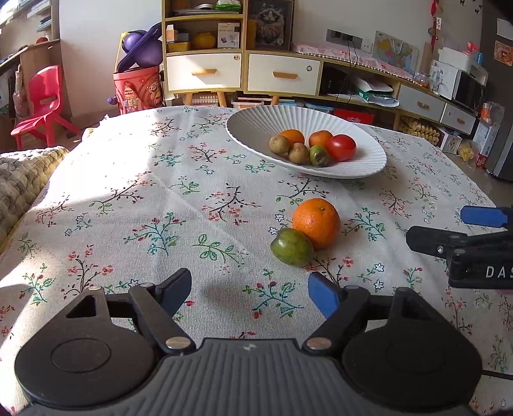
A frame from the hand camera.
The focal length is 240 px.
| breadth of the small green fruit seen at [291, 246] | 3.2 cm. |
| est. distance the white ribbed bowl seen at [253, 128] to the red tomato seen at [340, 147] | 12.1 cm. |
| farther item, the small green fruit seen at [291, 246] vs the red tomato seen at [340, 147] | The red tomato. |
